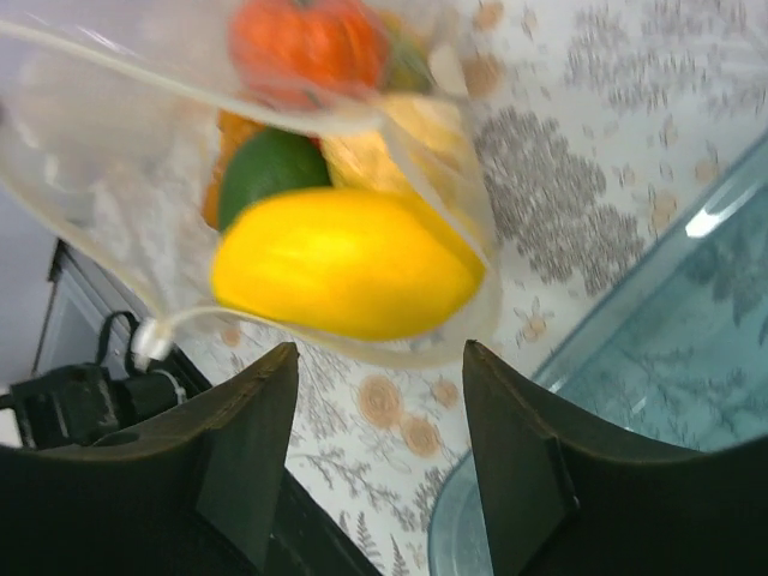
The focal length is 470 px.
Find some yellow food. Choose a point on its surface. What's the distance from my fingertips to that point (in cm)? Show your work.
Where the fingertips would meet: pixel (380, 354), depth ≈ 14.9 cm
Yellow food: pixel (361, 264), depth ≈ 18.2 cm
Forward = object depth − fingertip depth = 18.2 − 14.9 = 3.3 cm
Right of the fingertips ≈ -0.7 cm
Down from the fingertips ≈ -3.0 cm
Distance = √(forward² + right² + down²) = √(3.3² + (-0.7)² + (-3.0)²) = 4.5 cm
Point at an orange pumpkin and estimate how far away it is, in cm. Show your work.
Pixel: (300, 53)
Opposite edges: (231, 54), (387, 54)
Size in the image = 387 − 231 = 156 px
Physical size ≈ 7.7 cm
Depth = focal length × physical size ÷ size in the image = 470 × 7.7 ÷ 156 = 23.2 cm
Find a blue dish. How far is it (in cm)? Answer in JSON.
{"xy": [667, 359], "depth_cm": 25.3}
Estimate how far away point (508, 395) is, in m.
0.10
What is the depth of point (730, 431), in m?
0.24
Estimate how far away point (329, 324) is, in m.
0.19
